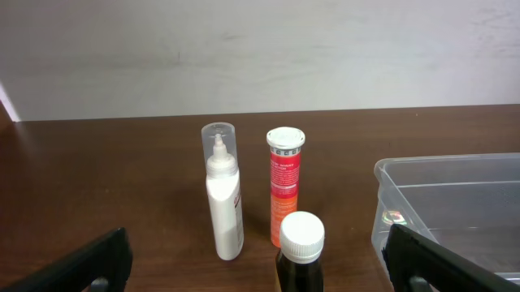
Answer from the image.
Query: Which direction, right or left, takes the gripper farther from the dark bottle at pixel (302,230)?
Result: Left.
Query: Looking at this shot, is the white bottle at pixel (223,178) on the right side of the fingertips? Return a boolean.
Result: False
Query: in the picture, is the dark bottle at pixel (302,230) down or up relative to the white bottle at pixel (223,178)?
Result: Down.
